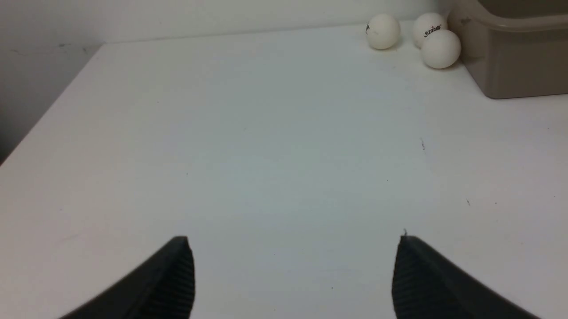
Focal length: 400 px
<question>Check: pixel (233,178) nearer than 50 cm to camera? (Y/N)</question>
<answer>Y</answer>
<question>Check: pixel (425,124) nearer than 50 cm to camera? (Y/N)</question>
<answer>Y</answer>
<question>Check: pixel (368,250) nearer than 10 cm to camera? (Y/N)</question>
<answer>N</answer>
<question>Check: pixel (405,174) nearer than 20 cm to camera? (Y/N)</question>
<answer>N</answer>
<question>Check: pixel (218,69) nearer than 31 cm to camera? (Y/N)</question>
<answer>N</answer>
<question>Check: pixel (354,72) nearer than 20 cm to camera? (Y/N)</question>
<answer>N</answer>
